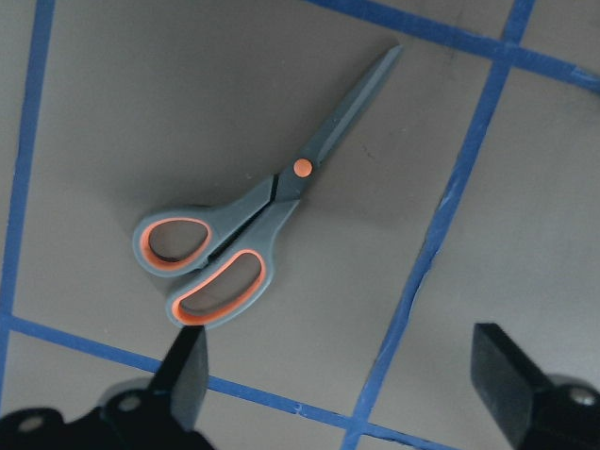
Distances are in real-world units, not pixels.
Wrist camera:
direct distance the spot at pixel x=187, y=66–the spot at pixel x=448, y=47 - 14 cm
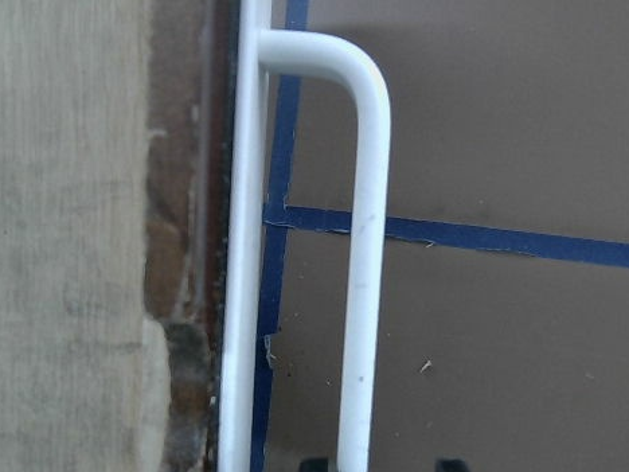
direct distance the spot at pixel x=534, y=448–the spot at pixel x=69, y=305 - 19 cm
